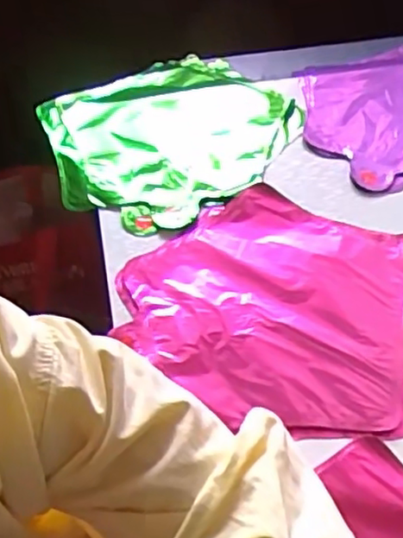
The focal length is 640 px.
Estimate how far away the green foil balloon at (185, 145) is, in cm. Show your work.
Opposite edges: (60, 191), (304, 109)
Actual size ≈ 27.0 cm
Size in the image = √((304 - 60)² + (191 - 109)²) = 257 px
Depth = focal length · actual size / size in the image = 640 · 27.0 / 257 = 67.2 cm
